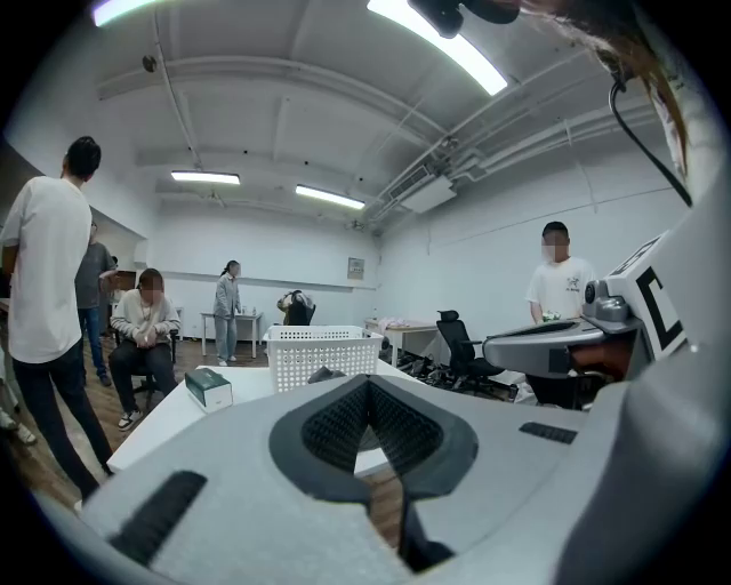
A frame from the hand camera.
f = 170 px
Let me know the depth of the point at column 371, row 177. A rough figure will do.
3.1 meters
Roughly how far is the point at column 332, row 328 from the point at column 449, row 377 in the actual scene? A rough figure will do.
2.2 meters
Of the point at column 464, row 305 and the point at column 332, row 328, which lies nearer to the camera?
the point at column 332, row 328
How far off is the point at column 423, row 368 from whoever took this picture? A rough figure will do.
2.6 meters
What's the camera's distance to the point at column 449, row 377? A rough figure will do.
2.2 meters
